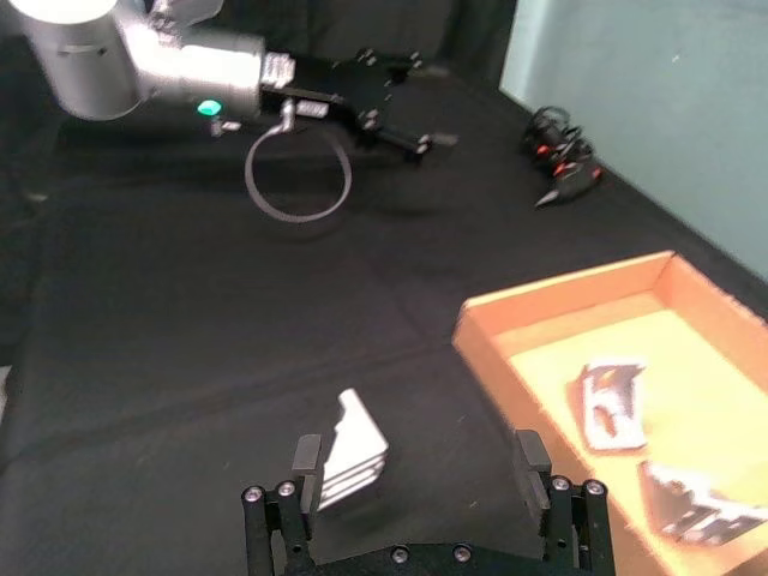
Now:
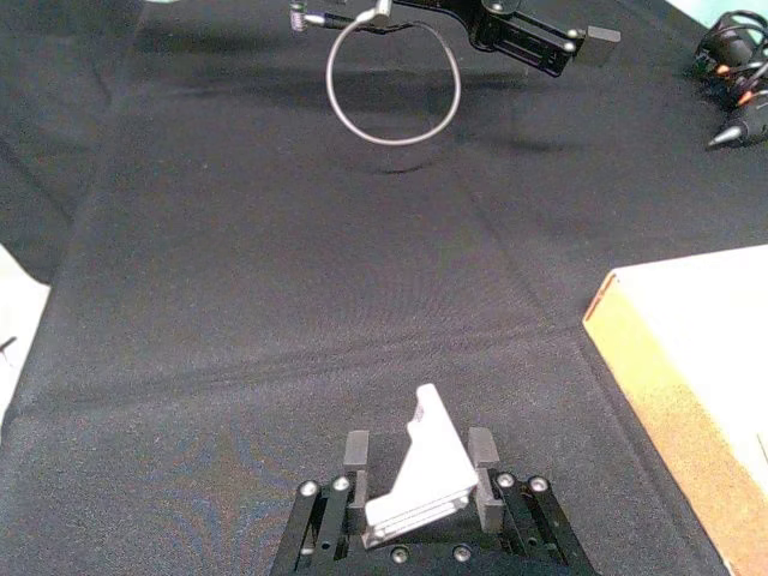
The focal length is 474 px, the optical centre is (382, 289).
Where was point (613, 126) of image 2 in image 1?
[469, 194]
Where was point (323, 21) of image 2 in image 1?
[237, 127]
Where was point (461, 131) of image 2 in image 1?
[354, 204]
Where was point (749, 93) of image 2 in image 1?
[561, 165]
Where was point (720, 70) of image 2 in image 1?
[541, 149]
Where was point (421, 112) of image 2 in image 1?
[322, 190]
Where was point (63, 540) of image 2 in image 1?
[70, 548]
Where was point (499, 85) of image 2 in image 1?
[382, 166]
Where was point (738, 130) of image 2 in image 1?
[555, 193]
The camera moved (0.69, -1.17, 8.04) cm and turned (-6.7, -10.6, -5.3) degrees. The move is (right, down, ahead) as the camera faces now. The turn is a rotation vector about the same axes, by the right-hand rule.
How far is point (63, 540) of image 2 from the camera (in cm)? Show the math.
Same point in image 1: (70, 548)
Lens distortion: small
Corrected for the turn = (70, 548) rotated by (6.7, 10.6, 5.3) degrees = (178, 438)
Parallax in x = 178 - 63 = 115 px
Pixels from centre = 178 - 382 = -204 px
Depth = (focal length · move right - pixels from centre · move ahead) / parallax = (474 · 0.69 - (-204) · 8.04) / 115 = (327.06 - (-1640.16)) / 115 = 1967.22 / 115 = 17.1 cm
